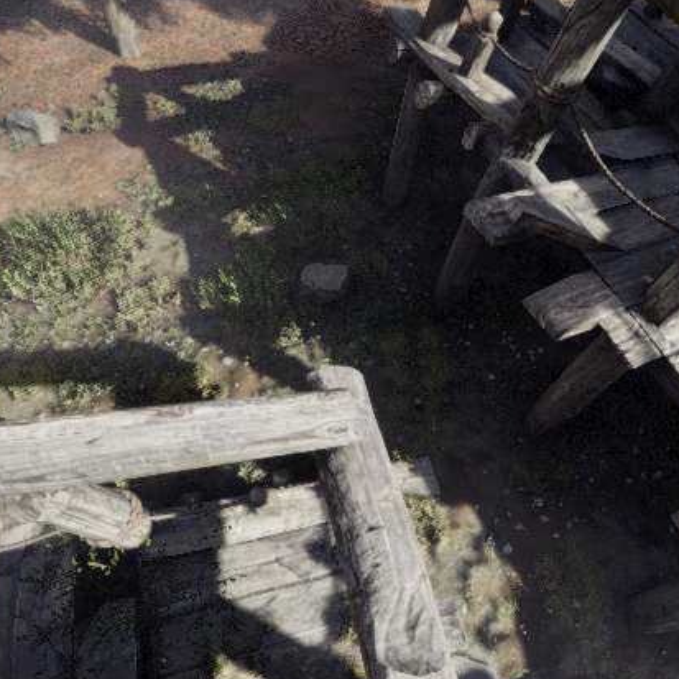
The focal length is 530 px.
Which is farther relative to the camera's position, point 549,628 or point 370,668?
point 549,628

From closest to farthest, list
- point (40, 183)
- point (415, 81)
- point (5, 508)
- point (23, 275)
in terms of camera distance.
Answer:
1. point (5, 508)
2. point (415, 81)
3. point (23, 275)
4. point (40, 183)

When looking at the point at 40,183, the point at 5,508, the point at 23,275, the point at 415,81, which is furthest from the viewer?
the point at 40,183

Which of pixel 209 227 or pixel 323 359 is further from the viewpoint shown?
pixel 209 227

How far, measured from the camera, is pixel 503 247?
8.59 m

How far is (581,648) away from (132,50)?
13354mm

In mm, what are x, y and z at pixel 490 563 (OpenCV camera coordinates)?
(1641, 2408, 5419)

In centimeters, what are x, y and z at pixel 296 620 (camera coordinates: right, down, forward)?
(-40, 284, 531)

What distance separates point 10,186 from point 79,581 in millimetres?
6959

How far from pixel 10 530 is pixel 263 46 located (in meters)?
10.9

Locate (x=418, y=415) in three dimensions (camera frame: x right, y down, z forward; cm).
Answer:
(104, 98, 664)

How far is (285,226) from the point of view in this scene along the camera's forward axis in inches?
342

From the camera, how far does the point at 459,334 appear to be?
24.3 ft

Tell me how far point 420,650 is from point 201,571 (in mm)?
3026

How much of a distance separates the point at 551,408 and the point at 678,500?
2.03m

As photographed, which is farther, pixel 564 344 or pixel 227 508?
pixel 564 344

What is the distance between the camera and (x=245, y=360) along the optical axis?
7014mm

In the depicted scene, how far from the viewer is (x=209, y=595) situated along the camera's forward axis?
5363 mm

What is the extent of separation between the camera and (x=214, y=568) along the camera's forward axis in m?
5.19

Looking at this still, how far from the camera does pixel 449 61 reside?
638cm

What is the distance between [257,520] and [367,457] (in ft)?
7.99

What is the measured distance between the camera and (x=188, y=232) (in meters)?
8.84

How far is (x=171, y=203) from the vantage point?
910cm
